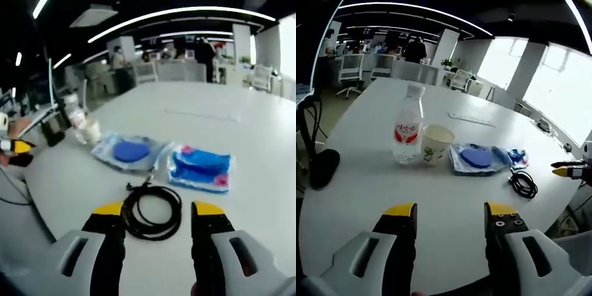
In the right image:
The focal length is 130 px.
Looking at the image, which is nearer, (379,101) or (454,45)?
(379,101)

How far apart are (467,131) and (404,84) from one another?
611 millimetres

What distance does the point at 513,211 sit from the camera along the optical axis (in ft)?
0.28

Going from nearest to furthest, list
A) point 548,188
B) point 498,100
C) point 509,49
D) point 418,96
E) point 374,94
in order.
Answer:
1. point 418,96
2. point 548,188
3. point 374,94
4. point 498,100
5. point 509,49

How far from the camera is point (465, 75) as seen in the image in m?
3.08

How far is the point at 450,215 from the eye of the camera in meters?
0.23

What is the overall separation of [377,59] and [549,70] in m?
3.64

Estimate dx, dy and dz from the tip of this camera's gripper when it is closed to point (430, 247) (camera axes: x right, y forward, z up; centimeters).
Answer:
(-2.9, 4.2, -11.2)

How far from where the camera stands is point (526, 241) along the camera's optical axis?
4.9cm

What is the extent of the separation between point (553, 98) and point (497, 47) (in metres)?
2.76

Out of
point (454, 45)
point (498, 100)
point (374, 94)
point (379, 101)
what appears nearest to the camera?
point (379, 101)

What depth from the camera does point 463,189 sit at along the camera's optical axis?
0.938 feet

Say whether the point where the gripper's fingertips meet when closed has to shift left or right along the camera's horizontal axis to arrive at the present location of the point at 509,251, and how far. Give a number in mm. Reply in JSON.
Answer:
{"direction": "right", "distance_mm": 29}

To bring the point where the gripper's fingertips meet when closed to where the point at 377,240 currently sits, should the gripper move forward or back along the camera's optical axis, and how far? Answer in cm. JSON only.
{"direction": "back", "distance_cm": 7.2}

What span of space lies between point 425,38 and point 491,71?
3.59 m

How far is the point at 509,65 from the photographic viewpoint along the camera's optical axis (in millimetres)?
2855

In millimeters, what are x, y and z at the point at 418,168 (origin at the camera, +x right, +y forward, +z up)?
(-58, 296, -48)

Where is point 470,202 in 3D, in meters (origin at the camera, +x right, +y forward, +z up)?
(0.056, 0.262, -0.119)

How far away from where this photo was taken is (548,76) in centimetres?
183.4

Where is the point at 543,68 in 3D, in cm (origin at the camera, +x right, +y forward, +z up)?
(224.5, 189.7, 182.3)

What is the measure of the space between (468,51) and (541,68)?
3.63 m

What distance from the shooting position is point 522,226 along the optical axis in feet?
0.21

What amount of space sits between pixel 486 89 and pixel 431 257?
4294 mm

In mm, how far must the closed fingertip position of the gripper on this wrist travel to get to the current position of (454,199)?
147

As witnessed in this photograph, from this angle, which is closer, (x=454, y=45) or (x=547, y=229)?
(x=547, y=229)

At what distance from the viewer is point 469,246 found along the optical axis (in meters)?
0.18
